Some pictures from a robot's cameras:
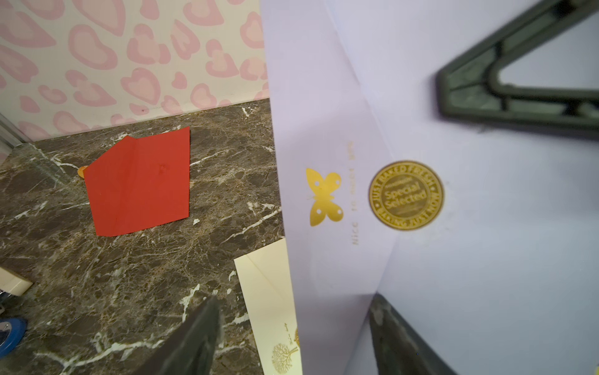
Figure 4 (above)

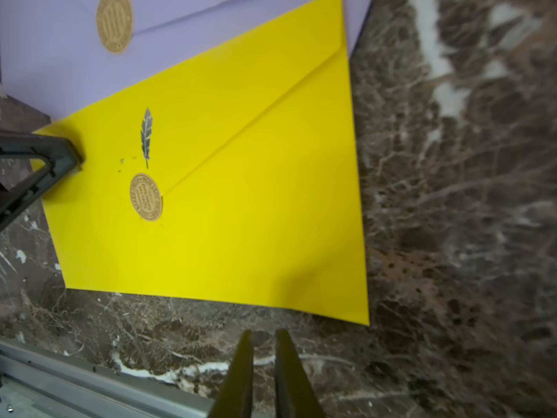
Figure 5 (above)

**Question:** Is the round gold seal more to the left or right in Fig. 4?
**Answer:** right

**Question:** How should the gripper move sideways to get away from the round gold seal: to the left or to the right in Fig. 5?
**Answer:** right

